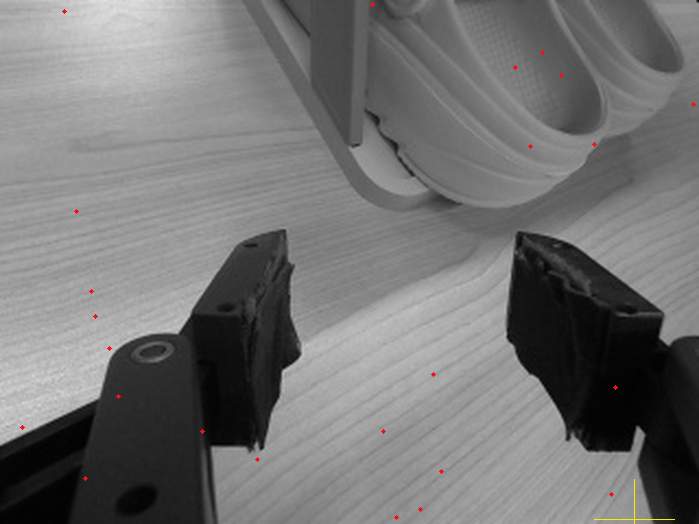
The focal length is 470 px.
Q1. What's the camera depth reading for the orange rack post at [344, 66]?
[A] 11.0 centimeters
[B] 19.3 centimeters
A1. [B]

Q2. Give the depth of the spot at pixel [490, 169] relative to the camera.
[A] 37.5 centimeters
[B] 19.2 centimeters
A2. [B]

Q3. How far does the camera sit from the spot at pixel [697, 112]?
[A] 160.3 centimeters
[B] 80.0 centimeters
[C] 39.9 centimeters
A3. [C]

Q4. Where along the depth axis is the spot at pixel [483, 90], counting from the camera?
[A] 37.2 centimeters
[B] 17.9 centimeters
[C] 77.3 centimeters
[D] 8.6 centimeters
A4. [B]

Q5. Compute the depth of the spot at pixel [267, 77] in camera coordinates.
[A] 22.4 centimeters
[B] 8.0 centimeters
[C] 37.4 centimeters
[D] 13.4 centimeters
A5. [A]

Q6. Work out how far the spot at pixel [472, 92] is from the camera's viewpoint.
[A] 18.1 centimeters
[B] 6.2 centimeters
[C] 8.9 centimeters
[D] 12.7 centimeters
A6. [A]

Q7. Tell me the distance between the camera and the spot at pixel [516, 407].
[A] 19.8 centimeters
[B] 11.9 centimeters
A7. [A]

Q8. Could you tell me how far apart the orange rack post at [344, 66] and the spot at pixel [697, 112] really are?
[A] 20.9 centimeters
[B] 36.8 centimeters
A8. [B]

